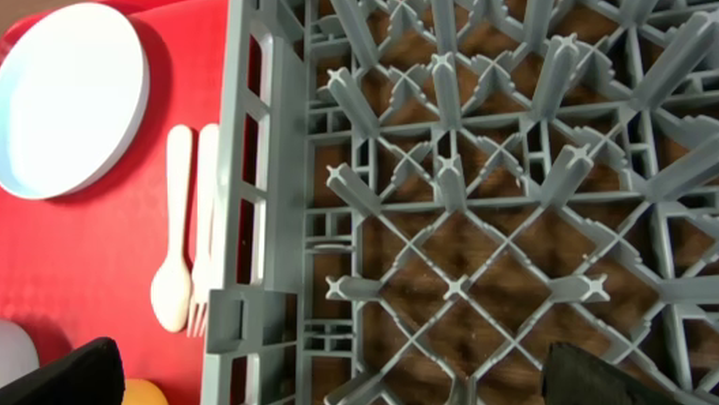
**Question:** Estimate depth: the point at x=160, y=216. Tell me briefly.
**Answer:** Its depth is about 33.9 cm.

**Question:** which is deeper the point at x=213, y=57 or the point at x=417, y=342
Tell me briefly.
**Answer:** The more distant is the point at x=213, y=57.

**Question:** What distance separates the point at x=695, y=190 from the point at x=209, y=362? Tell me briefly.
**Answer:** Best guess: 26.1 cm.

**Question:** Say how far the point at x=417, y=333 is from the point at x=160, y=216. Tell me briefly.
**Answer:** About 21.9 cm, straight-line.

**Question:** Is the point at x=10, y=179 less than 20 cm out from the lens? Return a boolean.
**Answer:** false

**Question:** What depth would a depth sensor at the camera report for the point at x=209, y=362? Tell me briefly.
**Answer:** 19.9 cm, roughly.

